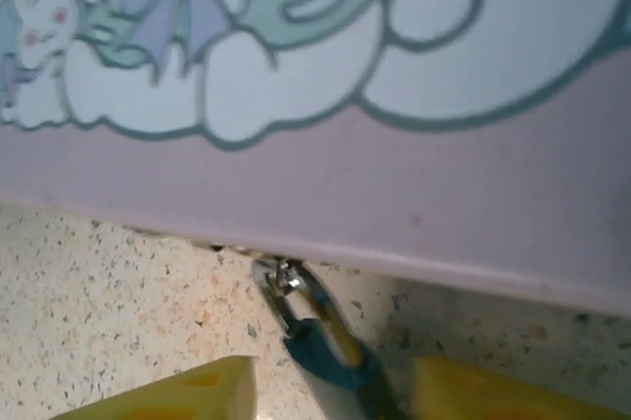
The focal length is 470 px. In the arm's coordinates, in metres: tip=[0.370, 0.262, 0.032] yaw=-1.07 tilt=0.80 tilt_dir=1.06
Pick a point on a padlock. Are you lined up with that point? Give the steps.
Padlock: pixel (343, 373)
Where the gripper would land, going straight down: (332, 378)
Offset right in the image ≈ 0.006 m
Offset up in the image ≈ 0.002 m
Image right, in the arm's axes = (cos(yaw), sin(yaw)) = (cos(-1.07), sin(-1.07)) = (0.480, -0.877)
Image up, in the arm's axes = (-sin(yaw), cos(yaw)) = (0.877, 0.480)
Move = offset right · image right + offset up · image up = 0.006 · (0.480, -0.877) + 0.002 · (0.877, 0.480) = (0.005, -0.004) m
New position = tip + move = (0.370, 0.262) + (0.005, -0.004) = (0.375, 0.258) m
Length of the move = √(0.005² + (-0.004)²) = 0.006 m
Lined up (within 0.02 m)? 0.006 < 0.02, so yes
